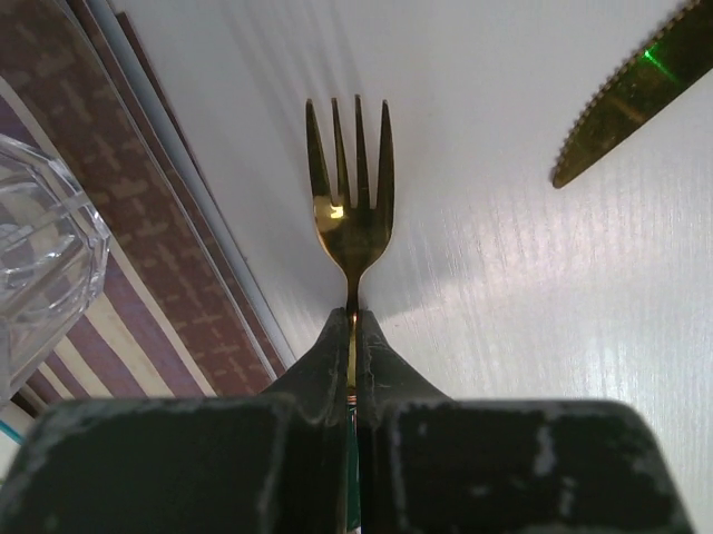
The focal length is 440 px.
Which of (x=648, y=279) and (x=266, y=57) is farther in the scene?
(x=648, y=279)

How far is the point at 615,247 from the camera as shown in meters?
0.129

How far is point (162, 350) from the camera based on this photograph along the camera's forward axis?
0.541 feet

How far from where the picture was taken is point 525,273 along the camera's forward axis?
0.136 metres

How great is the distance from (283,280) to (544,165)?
0.087 meters

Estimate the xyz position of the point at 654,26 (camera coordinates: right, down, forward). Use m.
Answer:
(0.069, -0.057, 0.100)

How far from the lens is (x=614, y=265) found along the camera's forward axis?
132 millimetres

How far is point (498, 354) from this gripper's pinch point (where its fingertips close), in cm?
5.3

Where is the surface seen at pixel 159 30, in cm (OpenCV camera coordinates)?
(-5.1, -6.1, 11.0)

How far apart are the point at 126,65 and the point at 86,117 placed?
0.020 meters

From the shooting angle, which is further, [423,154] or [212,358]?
[212,358]

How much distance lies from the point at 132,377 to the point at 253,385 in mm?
51

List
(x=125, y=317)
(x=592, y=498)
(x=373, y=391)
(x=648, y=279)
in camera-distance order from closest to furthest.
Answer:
(x=592, y=498), (x=373, y=391), (x=648, y=279), (x=125, y=317)

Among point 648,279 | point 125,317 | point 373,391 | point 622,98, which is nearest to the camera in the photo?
point 373,391

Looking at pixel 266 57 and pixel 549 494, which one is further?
pixel 266 57

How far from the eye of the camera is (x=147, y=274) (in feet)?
0.483

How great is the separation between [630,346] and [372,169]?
107mm

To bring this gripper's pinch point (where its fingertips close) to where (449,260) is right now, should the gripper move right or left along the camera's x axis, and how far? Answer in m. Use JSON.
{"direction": "right", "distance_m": 0.030}

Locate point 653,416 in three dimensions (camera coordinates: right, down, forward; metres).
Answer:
(0.111, 0.056, 0.162)

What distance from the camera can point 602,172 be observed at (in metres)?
0.118

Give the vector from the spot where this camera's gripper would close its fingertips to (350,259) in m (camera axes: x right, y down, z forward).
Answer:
(-0.001, -0.021, -0.016)

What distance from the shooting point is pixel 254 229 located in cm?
13.7

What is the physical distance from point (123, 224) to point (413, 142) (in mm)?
95

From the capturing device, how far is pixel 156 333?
16.1cm

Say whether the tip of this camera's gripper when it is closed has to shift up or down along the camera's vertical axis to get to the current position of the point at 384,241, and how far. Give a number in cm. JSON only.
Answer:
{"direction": "up", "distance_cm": 2.6}

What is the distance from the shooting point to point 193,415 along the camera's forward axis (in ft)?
0.110

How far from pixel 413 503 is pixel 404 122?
0.103m
